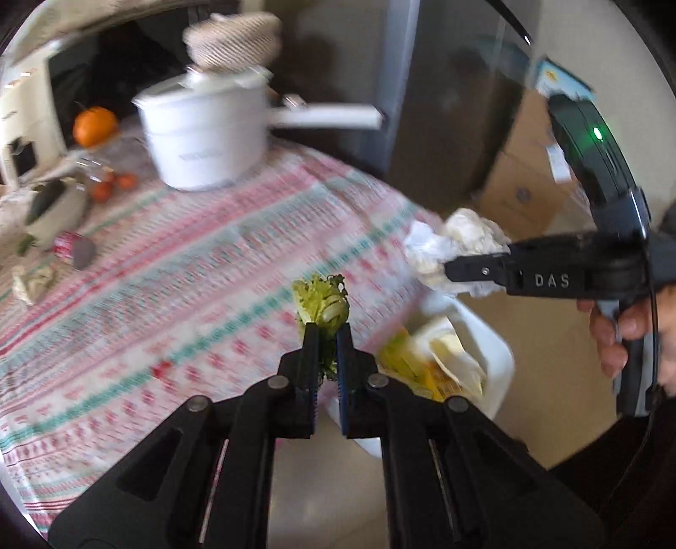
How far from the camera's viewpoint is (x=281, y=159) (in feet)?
1.475

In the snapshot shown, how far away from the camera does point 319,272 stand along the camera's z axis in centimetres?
29.5

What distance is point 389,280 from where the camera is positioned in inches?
11.35

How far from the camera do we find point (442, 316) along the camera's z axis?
14.40 inches

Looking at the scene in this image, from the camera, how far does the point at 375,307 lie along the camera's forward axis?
0.873ft

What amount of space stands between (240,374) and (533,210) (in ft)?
3.582

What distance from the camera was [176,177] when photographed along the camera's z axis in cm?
35.1

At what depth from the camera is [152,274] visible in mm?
274

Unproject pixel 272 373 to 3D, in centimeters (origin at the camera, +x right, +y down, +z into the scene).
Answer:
(-5.0, 9.6, 21.7)

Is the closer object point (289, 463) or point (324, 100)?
point (289, 463)

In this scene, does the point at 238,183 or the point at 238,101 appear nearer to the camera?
the point at 238,101

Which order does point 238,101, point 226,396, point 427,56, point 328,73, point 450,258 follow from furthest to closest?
point 328,73 → point 427,56 → point 238,101 → point 226,396 → point 450,258

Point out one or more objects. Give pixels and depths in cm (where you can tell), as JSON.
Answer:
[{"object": "crumpled wrapper", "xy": [31, 283]}, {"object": "white pot", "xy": [203, 131], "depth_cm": 29.8}, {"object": "small can", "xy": [73, 249]}, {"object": "tissue", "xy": [456, 245], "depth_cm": 17.3}, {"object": "green vegetable scrap", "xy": [323, 302], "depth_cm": 14.1}, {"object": "patterned tablecloth", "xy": [190, 270], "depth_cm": 28.4}]

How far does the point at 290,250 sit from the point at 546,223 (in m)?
1.018

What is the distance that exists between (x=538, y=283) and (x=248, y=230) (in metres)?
0.320

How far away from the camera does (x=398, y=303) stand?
27.1cm

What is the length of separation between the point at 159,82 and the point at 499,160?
1090mm

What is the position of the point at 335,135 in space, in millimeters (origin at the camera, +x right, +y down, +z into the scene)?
(19, -315, 567)
